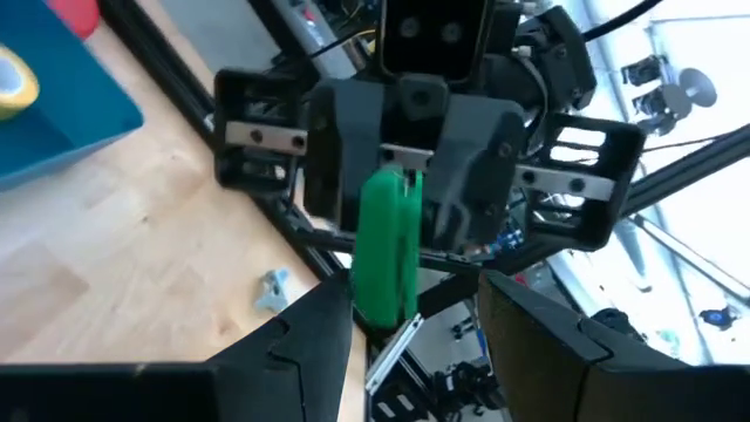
Hey, is the yellow tape roll at <19, 83> within 0.8 metres of your fingertips right now?
Answer: yes
